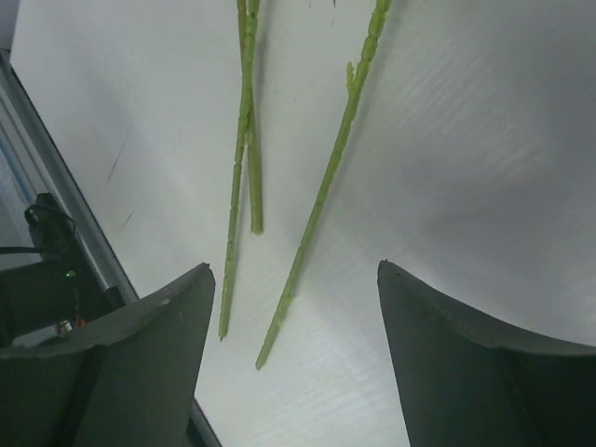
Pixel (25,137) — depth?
Roughly 15.0 inches.
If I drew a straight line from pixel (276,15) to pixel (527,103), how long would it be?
Roughly 5.1 inches.
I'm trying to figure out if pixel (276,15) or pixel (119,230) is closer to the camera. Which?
Pixel (276,15).
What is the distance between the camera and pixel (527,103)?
Roughly 5.2 inches.
